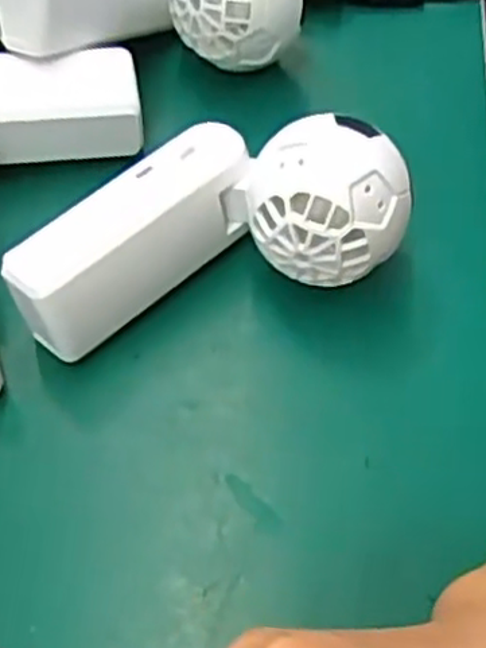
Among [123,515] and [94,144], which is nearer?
[123,515]

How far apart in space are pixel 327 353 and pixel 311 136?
8.3 cm

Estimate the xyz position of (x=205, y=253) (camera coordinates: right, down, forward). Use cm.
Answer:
(-1.5, -2.8, 35.3)

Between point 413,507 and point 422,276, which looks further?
point 422,276

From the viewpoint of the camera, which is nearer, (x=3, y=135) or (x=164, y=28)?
(x=3, y=135)

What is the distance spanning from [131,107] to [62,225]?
3.35 inches

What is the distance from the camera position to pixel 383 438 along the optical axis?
0.32 m

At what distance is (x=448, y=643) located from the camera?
192 mm

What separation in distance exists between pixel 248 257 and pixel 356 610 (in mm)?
152

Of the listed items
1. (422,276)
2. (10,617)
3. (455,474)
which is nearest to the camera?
(10,617)

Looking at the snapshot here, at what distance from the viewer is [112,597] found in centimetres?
28.6

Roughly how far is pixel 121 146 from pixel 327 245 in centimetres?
12.6

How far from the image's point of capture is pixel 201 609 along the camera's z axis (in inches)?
11.09

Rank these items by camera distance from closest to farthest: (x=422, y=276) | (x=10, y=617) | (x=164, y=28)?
(x=10, y=617)
(x=422, y=276)
(x=164, y=28)

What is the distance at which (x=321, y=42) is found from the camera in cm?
45.4

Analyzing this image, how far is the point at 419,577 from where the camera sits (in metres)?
0.29

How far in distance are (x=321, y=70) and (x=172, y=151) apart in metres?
0.15

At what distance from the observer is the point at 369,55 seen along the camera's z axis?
0.46 m

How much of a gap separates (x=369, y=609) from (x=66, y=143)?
241 millimetres

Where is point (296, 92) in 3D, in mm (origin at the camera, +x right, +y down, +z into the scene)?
(28, -118, 457)

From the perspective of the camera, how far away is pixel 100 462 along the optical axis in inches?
12.39

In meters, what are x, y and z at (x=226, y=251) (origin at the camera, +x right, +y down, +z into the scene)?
(-0.007, -0.029, 0.359)

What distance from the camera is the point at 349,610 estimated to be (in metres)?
0.28
